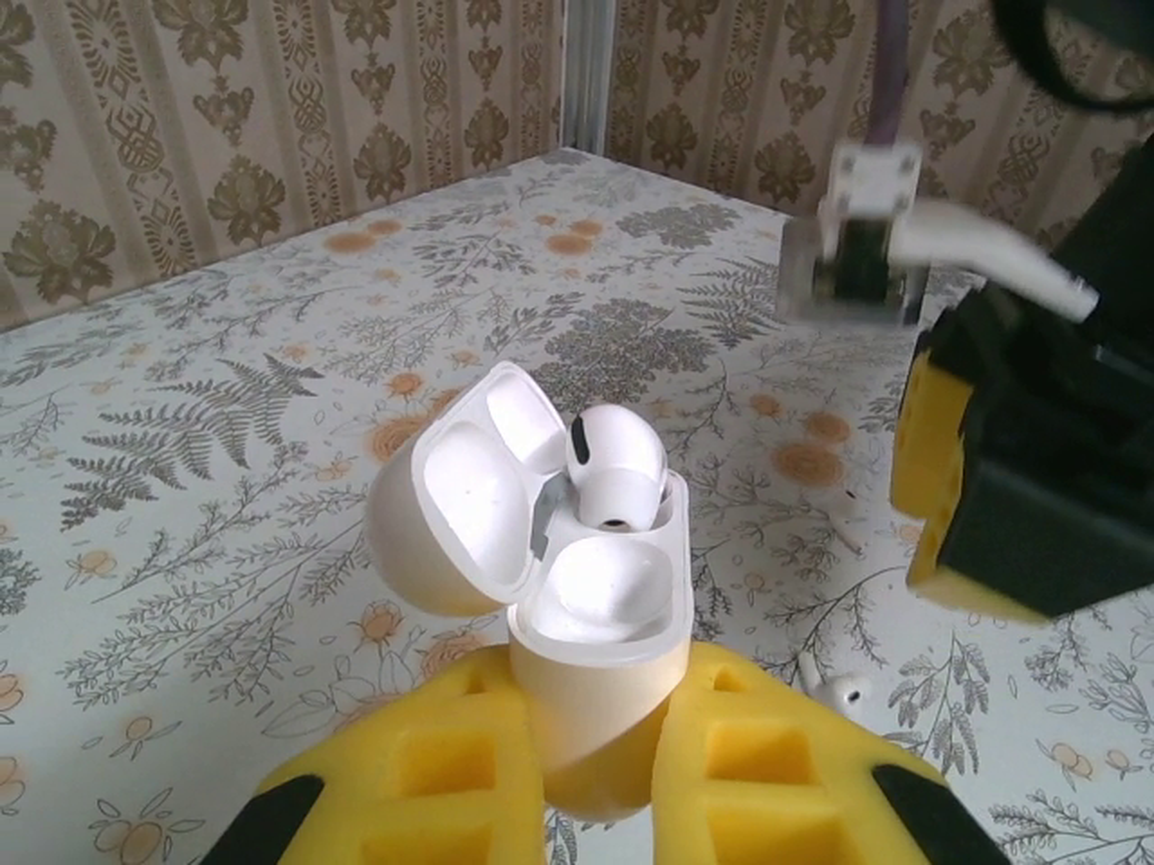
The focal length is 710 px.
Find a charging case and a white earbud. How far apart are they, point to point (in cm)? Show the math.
Charging case: at (475, 532), depth ≈ 7.6 cm
White earbud: at (615, 455), depth ≈ 10.3 cm
Gap across the image ≈ 1.8 cm
Depth gap = 10.3 − 7.6 = 2.7 cm
Straight-line distance = √(gap across the image² + depth gap²) = √(1.8² + 2.7²) = 3.2 cm
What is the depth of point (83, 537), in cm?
31.8
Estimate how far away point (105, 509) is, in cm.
33.2
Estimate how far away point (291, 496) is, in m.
0.348
